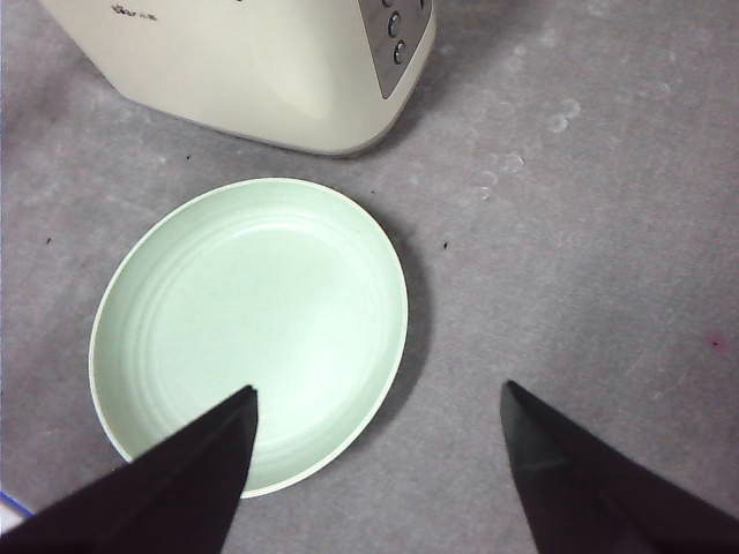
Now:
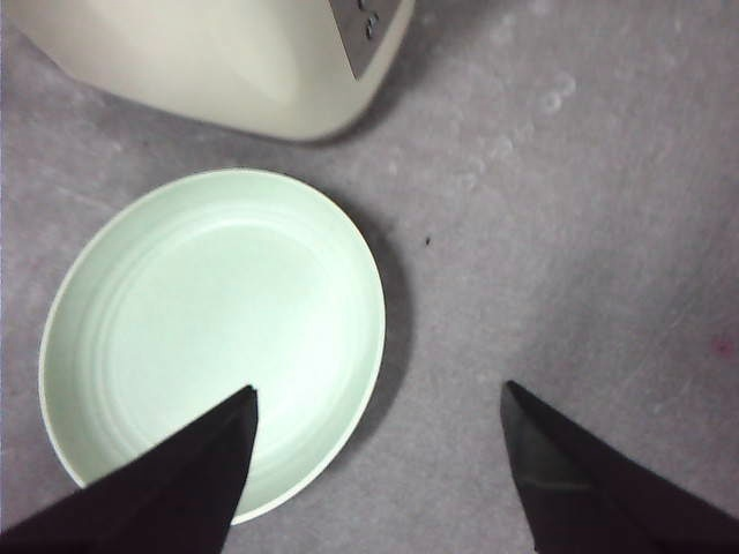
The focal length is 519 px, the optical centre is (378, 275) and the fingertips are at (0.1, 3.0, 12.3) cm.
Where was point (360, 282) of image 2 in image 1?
[385, 281]
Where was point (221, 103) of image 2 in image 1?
[262, 118]
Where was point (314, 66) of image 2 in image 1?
[349, 84]
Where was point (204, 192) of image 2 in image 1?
[242, 198]
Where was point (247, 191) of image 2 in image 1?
[282, 198]
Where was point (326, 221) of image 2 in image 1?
[354, 225]
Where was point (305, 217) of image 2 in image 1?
[335, 222]
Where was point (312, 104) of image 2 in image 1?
[342, 120]
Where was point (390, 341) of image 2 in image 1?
[410, 334]
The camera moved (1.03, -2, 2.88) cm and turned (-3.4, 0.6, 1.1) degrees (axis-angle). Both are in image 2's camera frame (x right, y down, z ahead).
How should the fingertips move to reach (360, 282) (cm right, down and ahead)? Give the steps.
Same point in image 1: (385, 281)
Lens distortion: small
Without the rotation = (385, 281) rotated by (3.4, -0.6, -1.1) degrees = (379, 250)
Disparity in y = 250 - 282 = -32 px
Pixels from centre = 250 - 275 = -25 px
Depth = (focal length * move down - pixels from centre * move ahead) / disparity = (519 * (-2) - (-25) * 2.88) / (-32) = (-1038 - (-72)) / (-32) = -966 / (-32) = 30.2 cm
Right of the camera = (x - centre x) * depth / focal length = (360 - 378) * 30.2 / 519 = -1.0 cm
Down from the camera = (y - centre y) * depth / focal length = (282 - 275) * 30.2 / 519 = 0.4 cm
From the fingertips = (right, down, depth) - fingertips = (-1.0, 0.4, 30.2) - (0.1, 3.0, 12.3) = (-1.1, -2.6, 17.9) cm
Between the fingers? no
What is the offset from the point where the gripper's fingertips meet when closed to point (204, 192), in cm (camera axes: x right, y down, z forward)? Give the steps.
Same point in image 1: (242, 198)
Lens distortion: small
Without the rotation = (242, 198) rotated by (3.4, -0.6, -1.1) degrees = (233, 169)
Disparity in x = 233 - 204 = 29 px
Pixels from centre = 233 - 378 = -145 px
Depth = (focal length * move right - pixels from centre * move ahead) / disparity = (519 * 1.03 - (-145) * 2.88) / 29 = (534.57 - (-417.6)) / 29 = 952.17 / 29 = 32.8 cm
Right of the camera = (x - centre x) * depth / focal length = (204 - 378) * 32.8 / 519 = -11.0 cm
Down from the camera = (y - centre y) * depth / focal length = (192 - 275) * 32.8 / 519 = -5.2 cm
From the fingertips = (right, down, depth) - fingertips = (-11.0, -5.2, 32.8) - (0.1, 3.0, 12.3) = (-11.1, -8.2, 20.5) cm
Between the fingers? no
